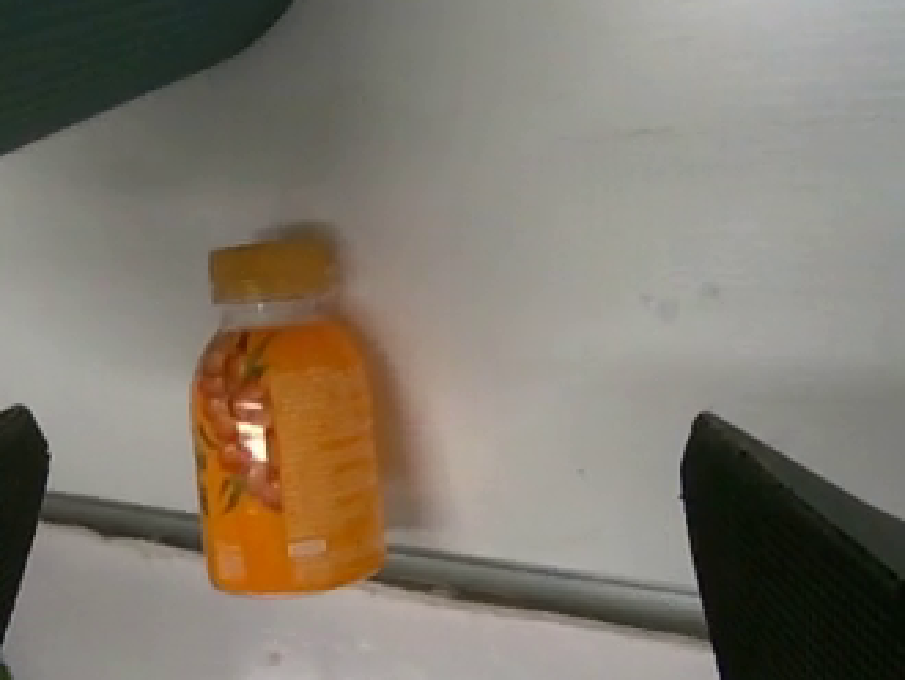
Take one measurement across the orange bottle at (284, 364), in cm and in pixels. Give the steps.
Real span ≈ 11.9 cm
Opposite edges: (279, 238), (295, 594)
Span in the image = √((295 − 279)² + (594 − 238)²) = 356 px
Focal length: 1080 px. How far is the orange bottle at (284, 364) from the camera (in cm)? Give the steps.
Depth = focal length × real span / span in the image = 1080 × 11.9 / 356 = 36.1 cm
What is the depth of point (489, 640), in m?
0.408
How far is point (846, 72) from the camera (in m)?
0.284
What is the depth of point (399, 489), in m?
0.410
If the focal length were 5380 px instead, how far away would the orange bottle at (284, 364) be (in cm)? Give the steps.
Depth = focal length × real span / span in the image = 5380 × 11.9 / 356 = 179.8 cm
